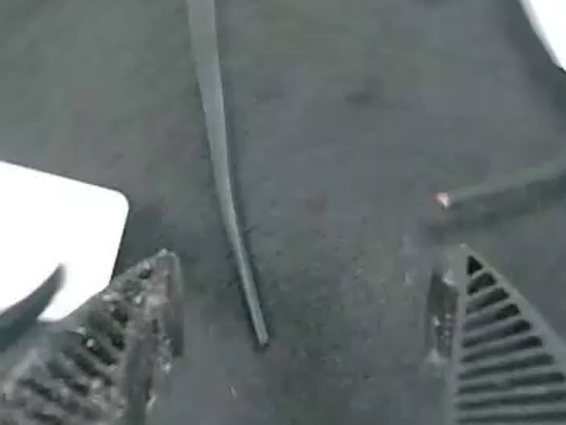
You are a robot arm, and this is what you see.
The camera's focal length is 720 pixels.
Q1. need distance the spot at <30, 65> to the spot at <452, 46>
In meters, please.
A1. 0.12 m.

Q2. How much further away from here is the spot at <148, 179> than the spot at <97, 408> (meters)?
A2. 0.10 m.

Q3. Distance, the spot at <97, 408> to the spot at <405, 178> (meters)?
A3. 0.14 m.

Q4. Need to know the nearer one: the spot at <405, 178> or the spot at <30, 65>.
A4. The spot at <30, 65>.

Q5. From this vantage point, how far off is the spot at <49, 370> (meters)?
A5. 0.10 m.

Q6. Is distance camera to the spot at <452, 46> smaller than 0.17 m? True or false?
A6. False.

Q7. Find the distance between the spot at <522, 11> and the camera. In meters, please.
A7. 0.22 m.

